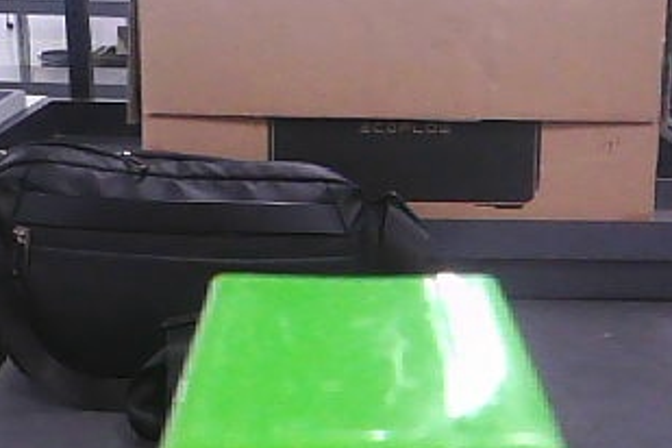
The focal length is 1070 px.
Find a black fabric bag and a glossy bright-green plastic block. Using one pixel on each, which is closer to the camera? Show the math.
Black fabric bag: at (88, 246), depth ≈ 77.6 cm
Glossy bright-green plastic block: at (364, 446), depth ≈ 8.4 cm
Depths: 8.4 < 77.6
Closer: glossy bright-green plastic block
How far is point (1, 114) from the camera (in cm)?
159.0
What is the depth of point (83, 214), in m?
0.777
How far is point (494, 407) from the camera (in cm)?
8.8
